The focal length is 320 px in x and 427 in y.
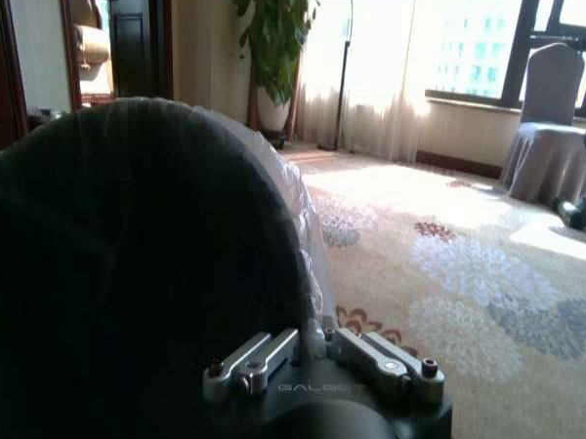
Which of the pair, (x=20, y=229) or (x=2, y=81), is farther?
(x=2, y=81)

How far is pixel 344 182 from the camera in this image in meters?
2.35

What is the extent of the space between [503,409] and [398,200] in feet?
4.63

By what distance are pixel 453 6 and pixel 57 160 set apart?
356.7 cm

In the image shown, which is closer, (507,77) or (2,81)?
(2,81)

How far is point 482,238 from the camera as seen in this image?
170.5 centimetres

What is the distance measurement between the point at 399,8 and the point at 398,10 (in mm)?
15

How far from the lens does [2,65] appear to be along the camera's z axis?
147.9 cm

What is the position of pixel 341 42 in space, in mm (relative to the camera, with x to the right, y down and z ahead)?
(495, -1369, 3266)

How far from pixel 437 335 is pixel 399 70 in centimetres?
253.4

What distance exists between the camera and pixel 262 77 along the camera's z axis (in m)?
2.84

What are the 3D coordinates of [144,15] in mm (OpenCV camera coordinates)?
(-1390, -1430, 2949)

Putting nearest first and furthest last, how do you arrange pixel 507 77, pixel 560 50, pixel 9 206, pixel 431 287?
pixel 9 206 < pixel 431 287 < pixel 560 50 < pixel 507 77

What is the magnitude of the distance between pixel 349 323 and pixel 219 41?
8.430 feet

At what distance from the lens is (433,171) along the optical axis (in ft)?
9.84

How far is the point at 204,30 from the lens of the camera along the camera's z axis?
2.85 m

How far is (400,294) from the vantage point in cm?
118.3

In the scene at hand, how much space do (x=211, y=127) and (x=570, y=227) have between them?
8.390 feet

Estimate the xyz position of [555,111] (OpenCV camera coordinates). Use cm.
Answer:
(217.8, -67.3, 260.8)

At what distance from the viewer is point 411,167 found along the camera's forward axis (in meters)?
3.02

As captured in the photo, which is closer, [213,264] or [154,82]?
[213,264]

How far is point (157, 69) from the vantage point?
119.91 inches

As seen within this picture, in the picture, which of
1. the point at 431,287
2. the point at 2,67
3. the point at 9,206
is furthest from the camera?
the point at 2,67
